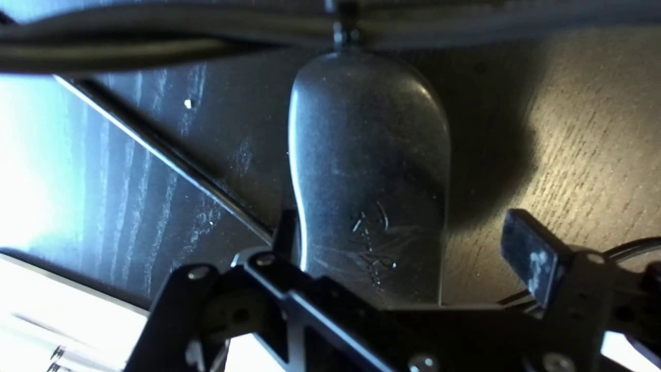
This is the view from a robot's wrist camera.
- From the camera's point of view, how much farther is pixel (x=468, y=68) than pixel (x=473, y=313)?
Options: 8.8 centimeters | 2.1 centimeters | 4.3 centimeters
- 8.8 centimeters
- From the camera's point of view, how much farther is pixel (x=95, y=114) than pixel (x=330, y=133)?
Options: 8.4 centimeters | 5.5 centimeters
- 5.5 centimeters
- Would you say pixel (x=469, y=16) lies more than 10 centimeters from where the camera is?
Options: No | Yes
- Yes
- Pixel (x=503, y=85) closer than 13 centimeters to the lens?
Options: Yes | No
- No
- Give the depth of pixel (x=194, y=90) relative to the camera.
Options: 34.3 centimeters | 20.0 centimeters
- 20.0 centimeters
